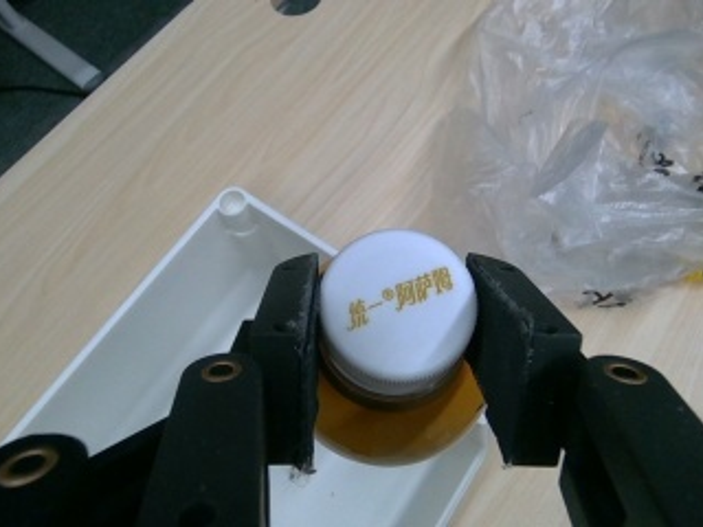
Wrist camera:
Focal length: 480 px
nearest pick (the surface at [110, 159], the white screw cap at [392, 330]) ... the white screw cap at [392, 330]
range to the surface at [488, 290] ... 9.1 cm
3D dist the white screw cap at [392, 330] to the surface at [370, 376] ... 0.9 cm
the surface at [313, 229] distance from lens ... 36.6 cm
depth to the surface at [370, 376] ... 8.6 cm
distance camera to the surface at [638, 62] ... 38.0 cm
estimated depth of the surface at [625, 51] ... 38.0 cm
